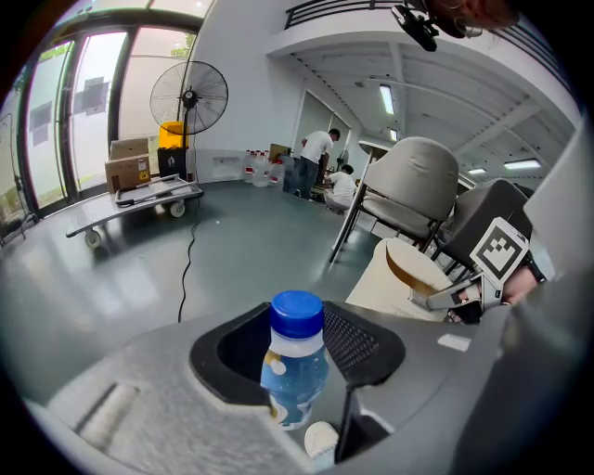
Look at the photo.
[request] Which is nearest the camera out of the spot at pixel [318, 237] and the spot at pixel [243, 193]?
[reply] spot at pixel [318, 237]
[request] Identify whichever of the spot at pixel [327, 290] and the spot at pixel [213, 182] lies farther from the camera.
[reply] spot at pixel [213, 182]
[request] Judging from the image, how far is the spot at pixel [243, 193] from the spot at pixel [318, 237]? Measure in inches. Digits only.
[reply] 47.0
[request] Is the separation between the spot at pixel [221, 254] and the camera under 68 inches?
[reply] Yes
